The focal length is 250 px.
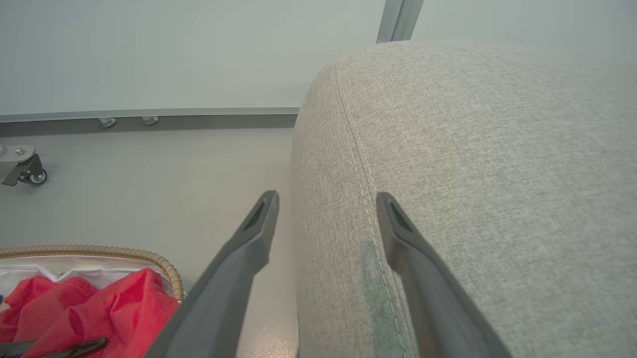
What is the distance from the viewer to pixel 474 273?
0.11 metres

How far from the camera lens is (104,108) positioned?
54.7 cm

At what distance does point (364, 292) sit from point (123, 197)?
1.885 ft

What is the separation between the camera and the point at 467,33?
52.9cm

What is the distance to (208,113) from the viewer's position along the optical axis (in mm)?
598

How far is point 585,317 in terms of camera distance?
9.0 cm

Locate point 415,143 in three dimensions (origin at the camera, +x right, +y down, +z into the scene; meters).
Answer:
(0.063, -0.023, 0.158)

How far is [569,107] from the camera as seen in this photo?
170 millimetres

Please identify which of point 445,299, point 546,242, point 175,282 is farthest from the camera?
point 175,282

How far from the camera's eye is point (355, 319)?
0.411ft

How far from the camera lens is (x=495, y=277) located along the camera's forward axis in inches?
4.13

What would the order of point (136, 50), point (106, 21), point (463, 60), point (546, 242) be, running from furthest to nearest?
point (136, 50)
point (106, 21)
point (463, 60)
point (546, 242)

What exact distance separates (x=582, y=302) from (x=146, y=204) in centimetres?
61.3

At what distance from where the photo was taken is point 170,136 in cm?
62.0

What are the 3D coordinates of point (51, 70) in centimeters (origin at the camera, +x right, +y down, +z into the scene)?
(-54.3, -22.0, 46.2)

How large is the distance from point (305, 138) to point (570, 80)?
9.26 inches

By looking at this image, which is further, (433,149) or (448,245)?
(433,149)

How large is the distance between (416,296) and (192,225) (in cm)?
49.4

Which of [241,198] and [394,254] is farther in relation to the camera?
[241,198]

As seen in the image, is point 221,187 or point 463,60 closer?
point 463,60

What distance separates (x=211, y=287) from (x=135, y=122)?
0.76 meters

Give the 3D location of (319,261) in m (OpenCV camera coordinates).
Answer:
(0.001, 0.056, 0.164)

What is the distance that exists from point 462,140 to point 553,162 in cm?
5.0
